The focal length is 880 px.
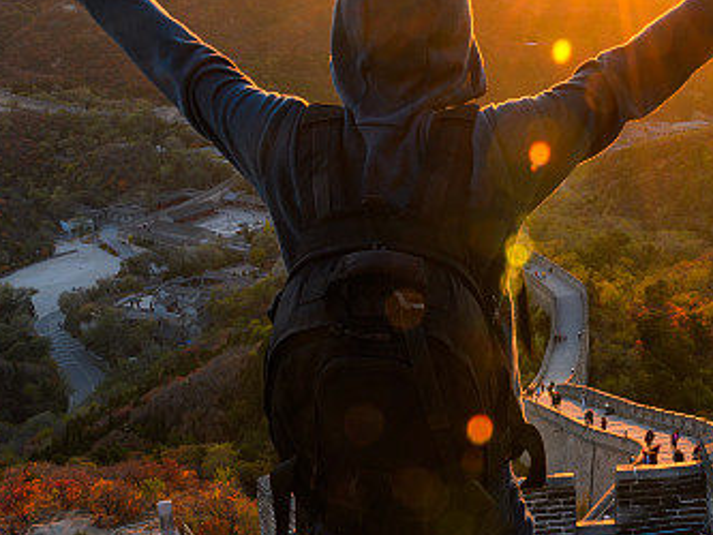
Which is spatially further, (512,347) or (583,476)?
(583,476)

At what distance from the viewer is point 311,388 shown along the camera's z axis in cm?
157

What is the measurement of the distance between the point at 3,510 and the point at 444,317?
1441cm

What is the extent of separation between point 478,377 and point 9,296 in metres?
37.7

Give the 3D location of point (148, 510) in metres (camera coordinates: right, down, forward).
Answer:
(-3.33, 4.02, 15.04)

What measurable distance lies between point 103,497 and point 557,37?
6622cm

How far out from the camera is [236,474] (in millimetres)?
18562

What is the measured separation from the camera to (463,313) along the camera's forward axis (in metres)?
1.53

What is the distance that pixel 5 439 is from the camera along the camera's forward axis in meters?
26.8

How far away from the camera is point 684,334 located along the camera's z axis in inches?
999

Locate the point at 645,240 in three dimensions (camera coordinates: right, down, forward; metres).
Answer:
(12.93, -1.22, 38.20)

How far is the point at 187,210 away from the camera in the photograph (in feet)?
152

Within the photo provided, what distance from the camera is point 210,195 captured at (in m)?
48.8

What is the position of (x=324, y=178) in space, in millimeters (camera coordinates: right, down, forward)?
(-49, -155, 1609)

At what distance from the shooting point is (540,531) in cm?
1121

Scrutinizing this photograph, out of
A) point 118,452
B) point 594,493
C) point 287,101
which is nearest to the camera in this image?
point 287,101

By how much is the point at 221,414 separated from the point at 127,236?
23.0m

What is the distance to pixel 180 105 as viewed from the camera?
1.92 meters

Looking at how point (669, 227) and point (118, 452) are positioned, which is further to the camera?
point (669, 227)

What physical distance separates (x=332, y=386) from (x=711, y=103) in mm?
77370

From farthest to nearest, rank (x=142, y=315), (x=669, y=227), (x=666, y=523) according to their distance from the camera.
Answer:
(x=669, y=227) > (x=142, y=315) > (x=666, y=523)

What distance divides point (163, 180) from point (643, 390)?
32455 mm
